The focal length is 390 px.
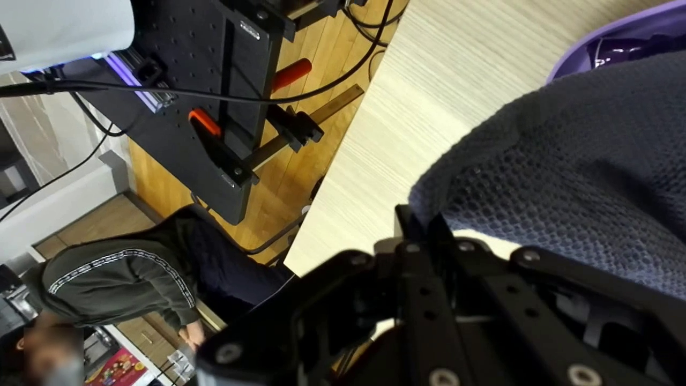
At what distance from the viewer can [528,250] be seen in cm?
12.4

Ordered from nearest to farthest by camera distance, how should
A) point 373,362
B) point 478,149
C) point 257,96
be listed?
point 373,362 < point 478,149 < point 257,96

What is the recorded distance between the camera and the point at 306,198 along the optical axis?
198.8 cm

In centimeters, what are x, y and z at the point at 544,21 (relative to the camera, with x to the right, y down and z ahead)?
(14.9, -12.6, 29.6)

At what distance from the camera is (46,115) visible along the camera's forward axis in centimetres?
350.6

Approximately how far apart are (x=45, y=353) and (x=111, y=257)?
448 mm

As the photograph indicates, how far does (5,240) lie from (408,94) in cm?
353.6

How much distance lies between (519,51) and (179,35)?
317 mm

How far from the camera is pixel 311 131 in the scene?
0.502 m

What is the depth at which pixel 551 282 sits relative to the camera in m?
0.111

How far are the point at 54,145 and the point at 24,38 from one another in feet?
13.698

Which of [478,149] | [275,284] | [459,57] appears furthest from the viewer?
[275,284]

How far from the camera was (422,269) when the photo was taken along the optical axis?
0.356 feet

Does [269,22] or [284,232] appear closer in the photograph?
[269,22]

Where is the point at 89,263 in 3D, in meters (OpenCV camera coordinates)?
(-0.905, 0.264, 1.379)

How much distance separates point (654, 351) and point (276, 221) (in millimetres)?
2268

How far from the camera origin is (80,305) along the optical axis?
1454mm

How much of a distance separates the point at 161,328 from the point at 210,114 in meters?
2.905

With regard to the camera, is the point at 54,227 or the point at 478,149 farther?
the point at 54,227

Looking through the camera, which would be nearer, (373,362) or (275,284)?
(373,362)

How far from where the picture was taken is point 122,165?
10.845ft

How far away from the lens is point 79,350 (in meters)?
1.514

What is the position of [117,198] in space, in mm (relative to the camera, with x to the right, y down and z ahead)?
(-2023, 84, 3456)
